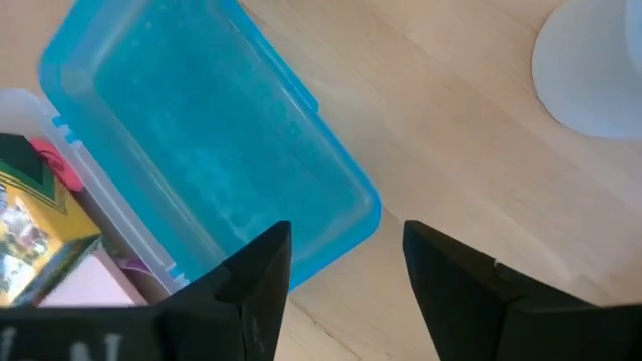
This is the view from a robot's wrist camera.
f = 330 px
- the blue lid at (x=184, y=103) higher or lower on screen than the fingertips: higher
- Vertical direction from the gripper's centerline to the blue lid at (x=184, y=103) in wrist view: up
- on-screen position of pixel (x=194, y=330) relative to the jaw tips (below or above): below
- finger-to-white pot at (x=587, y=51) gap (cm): 14
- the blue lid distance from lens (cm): 22
